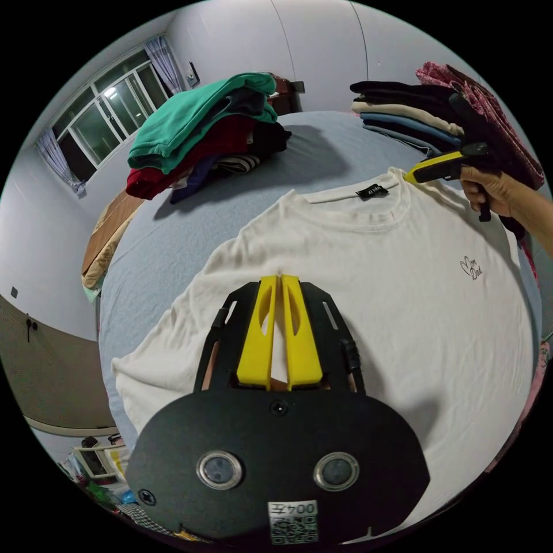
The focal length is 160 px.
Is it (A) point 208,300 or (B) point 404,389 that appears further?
(A) point 208,300

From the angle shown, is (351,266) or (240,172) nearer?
(351,266)

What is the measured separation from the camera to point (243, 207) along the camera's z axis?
26.0 centimetres

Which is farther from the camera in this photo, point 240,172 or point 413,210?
point 240,172

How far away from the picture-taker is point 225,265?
0.208 m

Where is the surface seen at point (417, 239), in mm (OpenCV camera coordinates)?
(197, -60, 176)

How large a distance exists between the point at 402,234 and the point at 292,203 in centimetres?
16.9

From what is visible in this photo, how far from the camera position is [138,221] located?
34.6cm

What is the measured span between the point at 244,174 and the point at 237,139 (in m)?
0.082

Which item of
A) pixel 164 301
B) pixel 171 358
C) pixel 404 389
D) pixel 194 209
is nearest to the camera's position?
pixel 404 389

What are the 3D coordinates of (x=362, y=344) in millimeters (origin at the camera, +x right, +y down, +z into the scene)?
(84, 64, 145)

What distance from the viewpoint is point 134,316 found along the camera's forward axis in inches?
8.49

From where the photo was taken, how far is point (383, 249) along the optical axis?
18.1 centimetres

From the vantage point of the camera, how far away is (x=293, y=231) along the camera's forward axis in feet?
0.699

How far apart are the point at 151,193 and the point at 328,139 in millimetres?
486

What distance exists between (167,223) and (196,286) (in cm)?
21.4

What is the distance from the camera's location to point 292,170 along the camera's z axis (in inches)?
11.17

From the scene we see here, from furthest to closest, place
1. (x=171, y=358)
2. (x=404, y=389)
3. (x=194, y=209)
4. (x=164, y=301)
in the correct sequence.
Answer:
1. (x=194, y=209)
2. (x=164, y=301)
3. (x=171, y=358)
4. (x=404, y=389)

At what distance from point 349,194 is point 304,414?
0.910 ft

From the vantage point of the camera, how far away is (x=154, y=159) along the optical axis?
0.735 ft

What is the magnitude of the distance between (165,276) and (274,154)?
36.8 centimetres

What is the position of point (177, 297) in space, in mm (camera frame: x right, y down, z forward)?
(-144, 23, 204)

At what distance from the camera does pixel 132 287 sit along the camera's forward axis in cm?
24.4
